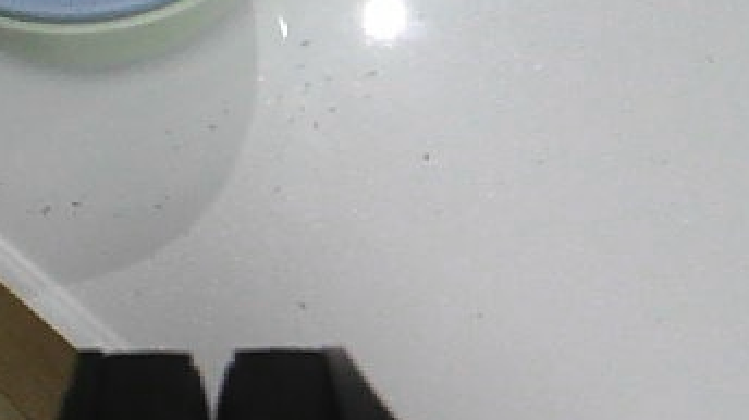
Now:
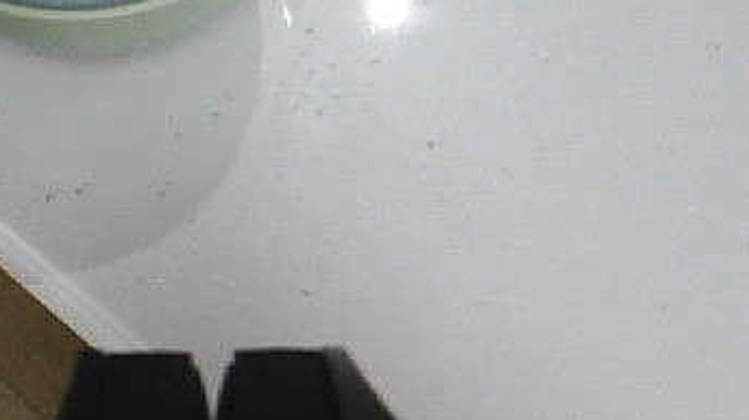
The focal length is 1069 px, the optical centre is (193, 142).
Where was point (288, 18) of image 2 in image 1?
[284, 30]
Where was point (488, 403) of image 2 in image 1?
[485, 416]
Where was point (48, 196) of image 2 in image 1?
[45, 209]
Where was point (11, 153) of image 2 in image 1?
[9, 166]
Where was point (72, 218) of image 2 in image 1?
[69, 231]
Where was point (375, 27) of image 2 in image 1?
[371, 39]
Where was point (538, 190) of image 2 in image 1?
[534, 202]
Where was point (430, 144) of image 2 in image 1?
[426, 157]
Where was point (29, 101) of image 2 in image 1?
[26, 113]
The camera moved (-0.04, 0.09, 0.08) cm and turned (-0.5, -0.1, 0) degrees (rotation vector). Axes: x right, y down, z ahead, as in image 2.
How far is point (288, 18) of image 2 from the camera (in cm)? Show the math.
Match in image 1: (284, 30)
Lens distortion: small
With the camera's turn undone = (284, 30) rotated by (0.5, 0.1, 0) degrees = (286, 21)
Disparity in y = 21 − 18 = 3 px, too small to triangulate
Depth ≈ 35.0 cm
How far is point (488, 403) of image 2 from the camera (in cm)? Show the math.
Match in image 1: (485, 416)
Lens distortion: small
With the camera's turn undone = (485, 416) rotated by (0.5, 0.1, 0) degrees = (486, 406)
Disparity in y = 406 − 403 = 3 px, too small to triangulate
Depth ≈ 29.7 cm
